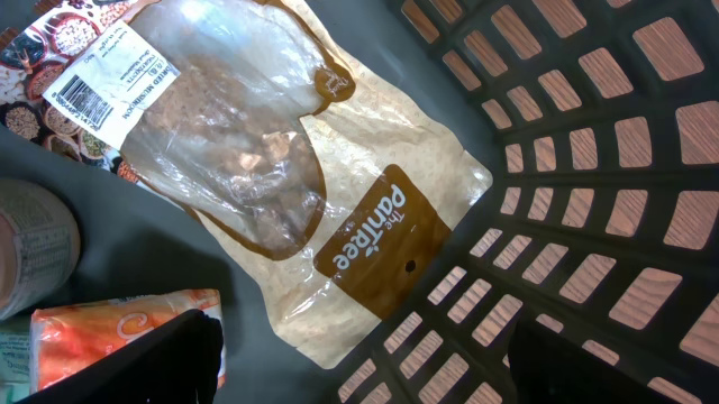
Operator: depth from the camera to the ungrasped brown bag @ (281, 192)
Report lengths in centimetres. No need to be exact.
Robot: about 18 centimetres
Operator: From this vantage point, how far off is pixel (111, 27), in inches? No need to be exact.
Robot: about 7 inches
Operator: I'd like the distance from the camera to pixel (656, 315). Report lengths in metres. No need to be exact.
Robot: about 0.12 metres
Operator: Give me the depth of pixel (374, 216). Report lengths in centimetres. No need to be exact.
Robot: about 19 centimetres
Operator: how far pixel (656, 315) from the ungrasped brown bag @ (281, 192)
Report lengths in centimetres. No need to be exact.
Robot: about 16 centimetres
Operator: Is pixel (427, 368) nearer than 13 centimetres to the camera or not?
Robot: no
